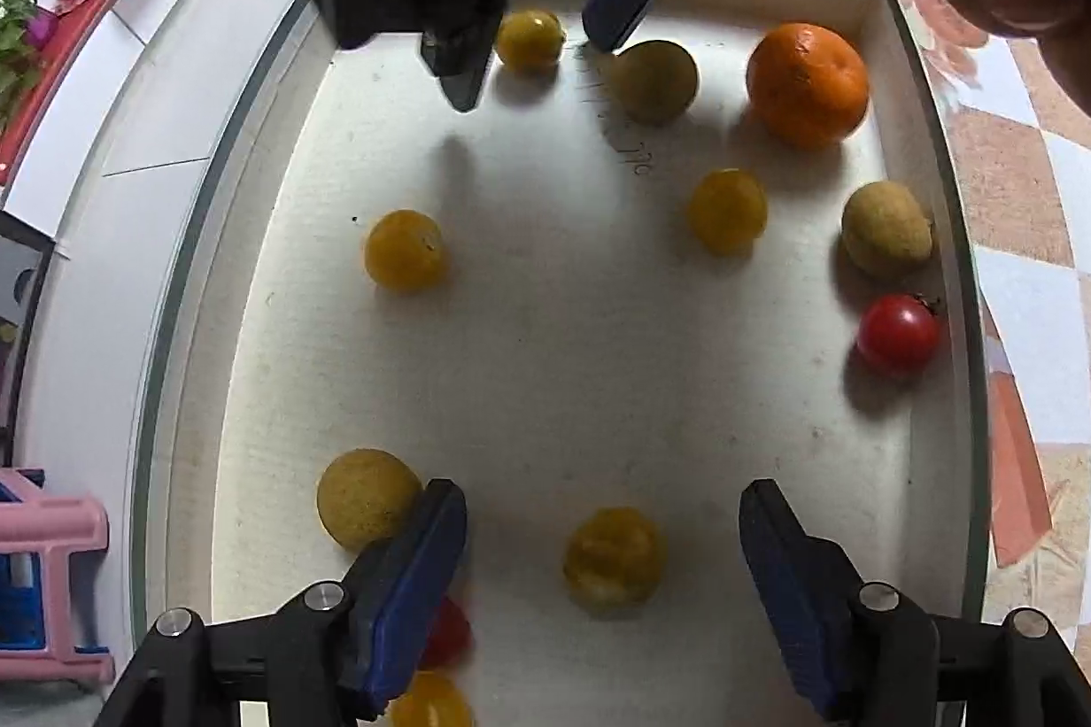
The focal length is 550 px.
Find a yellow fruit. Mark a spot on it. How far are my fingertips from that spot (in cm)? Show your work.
Where the fingertips would meet: at (601, 489), depth: about 13.1 cm
Yellow fruit: at (613, 556), depth: about 11.9 cm
Ahead = object depth - fingertip depth = 11.9 - 13.1 = -1.2 cm
Right of the fingertips: about 0.3 cm
Down from the fingertips: about 1.3 cm
Distance = sqrt(ahead^2 + right^2 + down^2) = sqrt((-1.2)^2 + 0.3^2 + 1.3^2) = 1.8 cm
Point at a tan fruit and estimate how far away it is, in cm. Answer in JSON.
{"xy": [367, 496], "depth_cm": 11.0}
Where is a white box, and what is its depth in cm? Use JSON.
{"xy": [920, 127], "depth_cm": 13.6}
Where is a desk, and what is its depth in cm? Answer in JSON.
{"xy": [1066, 237], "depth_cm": 15.5}
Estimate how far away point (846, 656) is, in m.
0.062
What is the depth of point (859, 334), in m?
0.136
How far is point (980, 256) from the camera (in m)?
0.154
